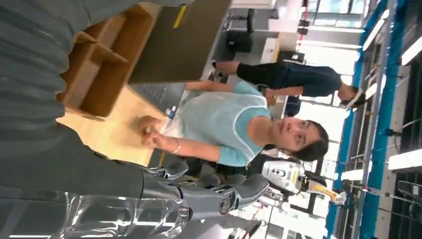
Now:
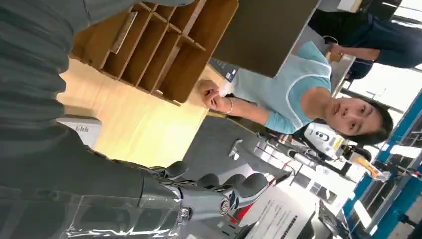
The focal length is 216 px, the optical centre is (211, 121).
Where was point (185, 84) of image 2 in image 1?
[108, 97]
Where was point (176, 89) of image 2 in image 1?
[98, 107]
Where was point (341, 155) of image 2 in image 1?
[300, 187]
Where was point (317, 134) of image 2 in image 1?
[273, 171]
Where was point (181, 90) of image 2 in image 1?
[103, 105]
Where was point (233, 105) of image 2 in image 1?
[179, 144]
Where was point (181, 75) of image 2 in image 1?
[103, 90]
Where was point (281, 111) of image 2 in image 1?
[232, 144]
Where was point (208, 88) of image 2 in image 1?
[147, 123]
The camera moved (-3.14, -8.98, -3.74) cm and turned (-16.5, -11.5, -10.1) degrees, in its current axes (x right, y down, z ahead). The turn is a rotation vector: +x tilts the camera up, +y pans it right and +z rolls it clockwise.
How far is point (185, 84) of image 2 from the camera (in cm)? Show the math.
Same point in image 1: (108, 97)
Lens distortion: small
Without the rotation = (108, 97) rotated by (16.5, 11.5, 10.1) degrees = (162, 20)
Disparity in y = 20 - 84 = -64 px
Pixels from centre = 20 - 121 = -101 px
Depth = (focal length × move down - pixels from centre × move ahead) / disparity = (216 × (-8.98) - (-101) × (-3.74)) / (-64) = (-1939.68 - 377.74) / (-64) = -2317.42 / (-64) = 36.2 cm
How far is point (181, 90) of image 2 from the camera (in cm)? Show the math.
Same point in image 1: (103, 105)
Lens distortion: small
Without the rotation = (103, 105) rotated by (16.5, 11.5, 10.1) degrees = (157, 28)
Disparity in y = 28 - 90 = -62 px
Pixels from centre = 28 - 121 = -93 px
Depth = (focal length × move down - pixels from centre × move ahead) / disparity = (216 × (-8.98) - (-93) × (-3.74)) / (-62) = (-1939.68 - 347.82) / (-62) = -2287.5 / (-62) = 36.9 cm
